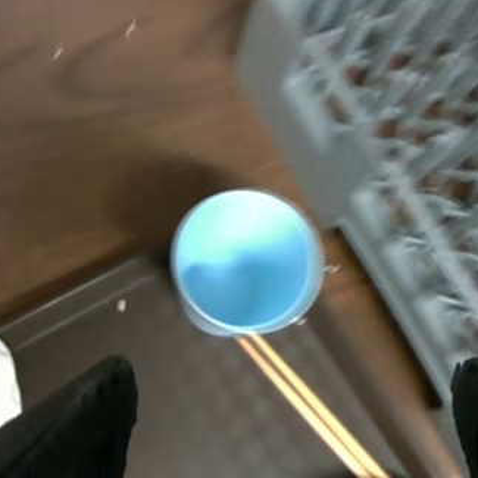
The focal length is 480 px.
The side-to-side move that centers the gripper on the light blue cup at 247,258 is 3.2 cm left.
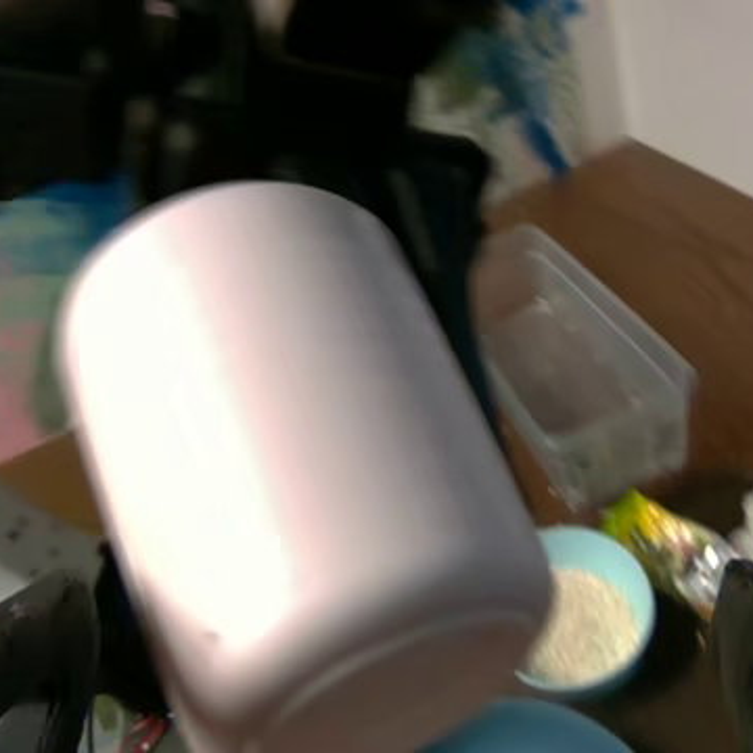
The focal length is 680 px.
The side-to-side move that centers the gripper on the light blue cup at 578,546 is 12.4 cm right.
